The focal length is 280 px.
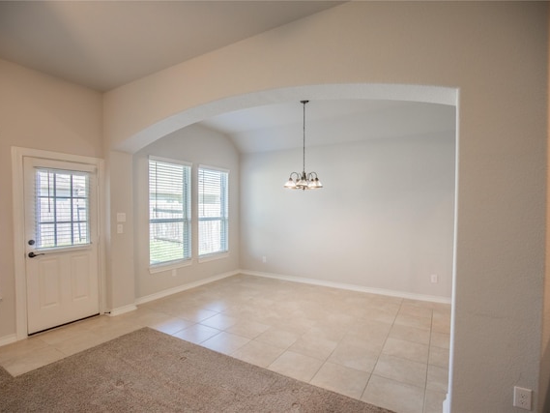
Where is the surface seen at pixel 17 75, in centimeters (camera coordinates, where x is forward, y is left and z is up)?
(295, 286, 145)

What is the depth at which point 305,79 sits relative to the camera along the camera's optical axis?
7.41ft

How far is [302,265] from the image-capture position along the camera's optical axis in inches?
220

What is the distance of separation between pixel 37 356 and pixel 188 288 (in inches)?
97.1

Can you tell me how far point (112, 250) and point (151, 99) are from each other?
2097 mm

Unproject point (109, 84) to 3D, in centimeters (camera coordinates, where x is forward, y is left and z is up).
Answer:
(348, 214, 158)

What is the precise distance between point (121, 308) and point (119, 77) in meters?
3.06

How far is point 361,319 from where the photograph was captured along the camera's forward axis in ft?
12.2

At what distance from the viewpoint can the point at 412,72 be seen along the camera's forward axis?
1.91m

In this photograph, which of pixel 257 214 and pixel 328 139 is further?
pixel 257 214

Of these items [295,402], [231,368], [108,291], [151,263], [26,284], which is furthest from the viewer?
[151,263]

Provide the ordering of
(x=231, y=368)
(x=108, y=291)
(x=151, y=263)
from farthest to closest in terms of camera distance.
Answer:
(x=151, y=263) > (x=108, y=291) > (x=231, y=368)

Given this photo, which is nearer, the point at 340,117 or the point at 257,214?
the point at 340,117

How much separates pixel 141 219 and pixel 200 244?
135 centimetres

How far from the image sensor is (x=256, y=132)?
17.9ft

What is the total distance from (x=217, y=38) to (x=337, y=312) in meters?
3.67

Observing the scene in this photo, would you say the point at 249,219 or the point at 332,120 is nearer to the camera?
the point at 332,120

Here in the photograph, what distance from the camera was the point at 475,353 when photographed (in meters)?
1.75

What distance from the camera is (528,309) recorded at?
1637 millimetres

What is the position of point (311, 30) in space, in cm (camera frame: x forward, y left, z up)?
(224, -29, 142)

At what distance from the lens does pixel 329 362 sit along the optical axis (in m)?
2.69

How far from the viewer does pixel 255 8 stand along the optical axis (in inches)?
84.7

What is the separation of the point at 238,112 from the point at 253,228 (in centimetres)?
269
